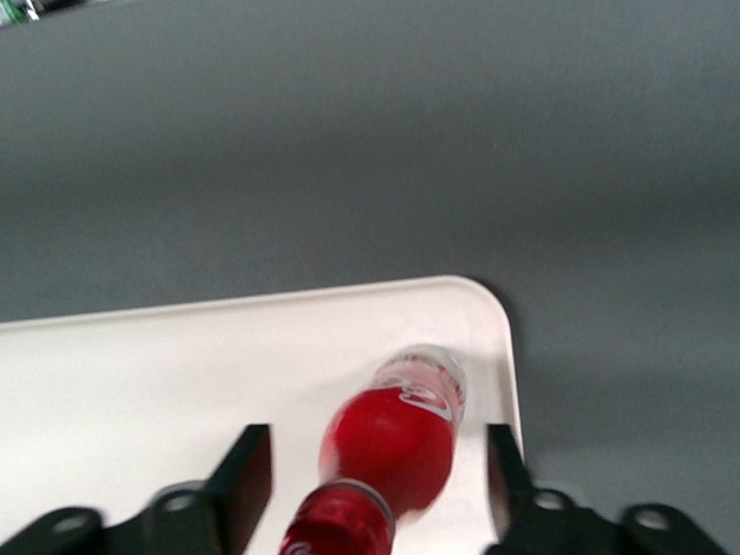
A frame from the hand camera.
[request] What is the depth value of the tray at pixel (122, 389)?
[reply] Roughly 343 mm
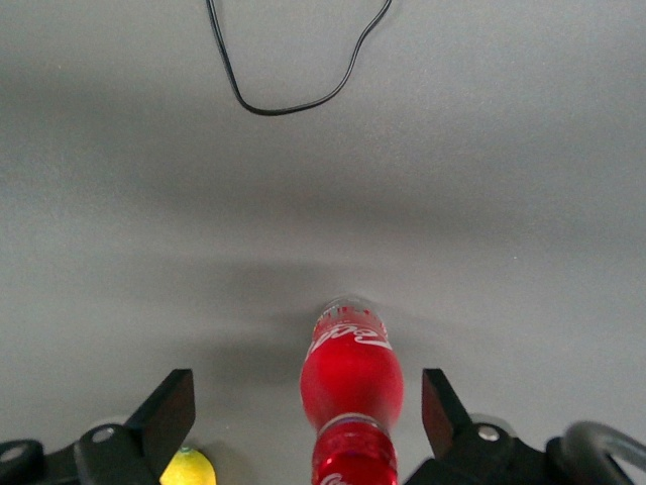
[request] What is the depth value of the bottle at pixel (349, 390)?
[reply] Roughly 151 mm
